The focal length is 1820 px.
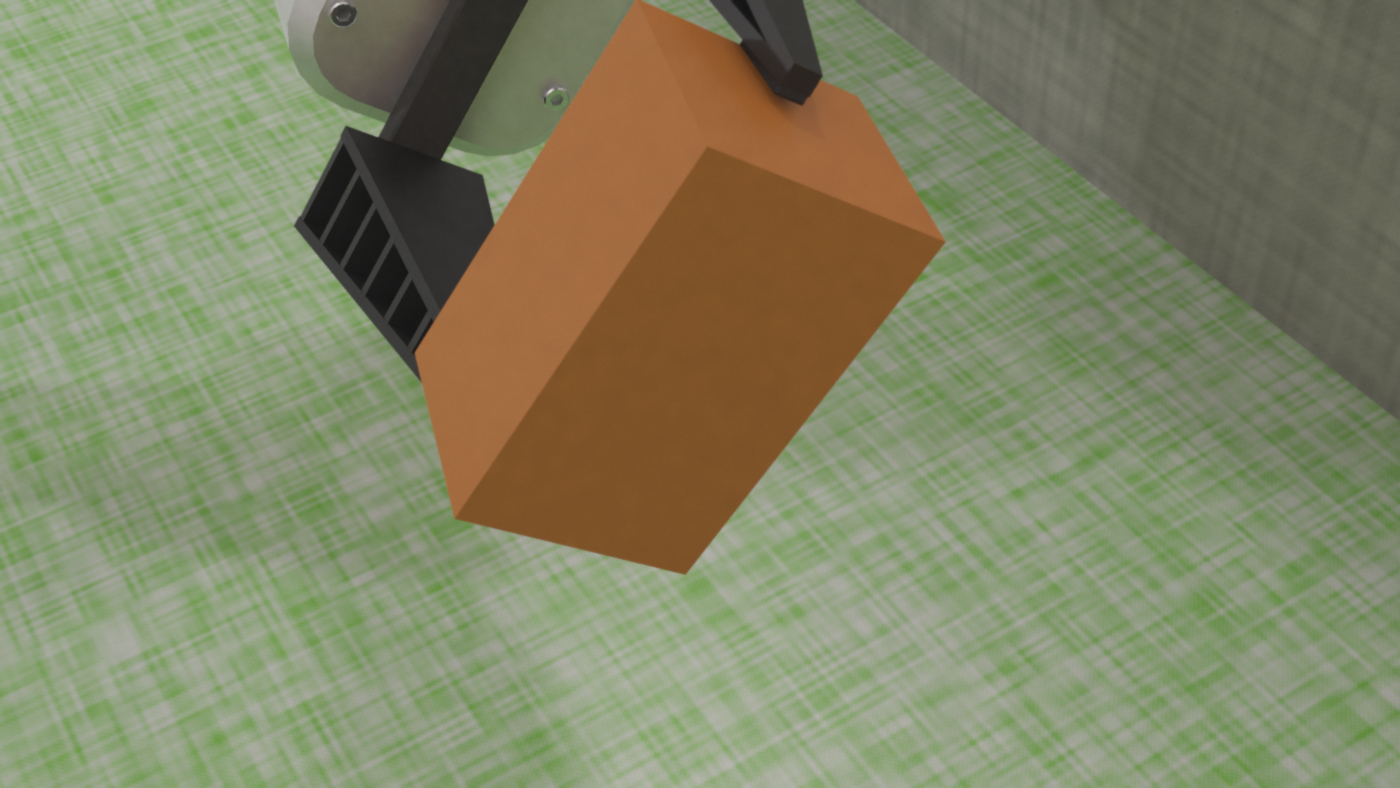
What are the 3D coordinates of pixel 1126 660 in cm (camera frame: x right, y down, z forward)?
(10.6, 6.6, 45.2)

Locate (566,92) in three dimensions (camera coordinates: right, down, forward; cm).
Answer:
(-2.5, -5.8, 34.6)

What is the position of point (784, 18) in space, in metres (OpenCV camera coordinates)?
(0.011, -0.050, 0.241)

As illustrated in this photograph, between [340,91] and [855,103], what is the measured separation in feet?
0.388

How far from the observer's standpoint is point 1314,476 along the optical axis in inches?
19.46

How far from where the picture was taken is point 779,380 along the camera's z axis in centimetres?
24.2

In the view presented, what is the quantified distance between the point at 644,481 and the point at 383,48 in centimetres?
12.2

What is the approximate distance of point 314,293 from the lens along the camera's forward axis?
56.2 cm

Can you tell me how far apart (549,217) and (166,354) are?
33.3 cm

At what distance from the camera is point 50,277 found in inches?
22.51

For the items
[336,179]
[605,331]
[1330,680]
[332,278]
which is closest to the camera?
[605,331]

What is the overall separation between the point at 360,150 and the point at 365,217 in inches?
0.57

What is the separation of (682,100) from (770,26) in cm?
2.5

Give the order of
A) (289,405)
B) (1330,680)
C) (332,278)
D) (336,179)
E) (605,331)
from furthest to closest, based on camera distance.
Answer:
(332,278)
(289,405)
(1330,680)
(336,179)
(605,331)

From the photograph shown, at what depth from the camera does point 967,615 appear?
0.464 metres

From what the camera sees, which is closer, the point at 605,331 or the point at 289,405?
the point at 605,331

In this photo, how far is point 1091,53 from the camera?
1.843 feet

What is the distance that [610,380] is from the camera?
0.234m

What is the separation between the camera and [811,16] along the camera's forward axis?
26.12 inches

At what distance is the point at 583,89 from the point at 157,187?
0.396 m

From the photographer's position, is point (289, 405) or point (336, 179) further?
point (289, 405)

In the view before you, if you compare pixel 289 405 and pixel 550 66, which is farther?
pixel 289 405

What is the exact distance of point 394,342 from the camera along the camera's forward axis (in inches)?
11.90
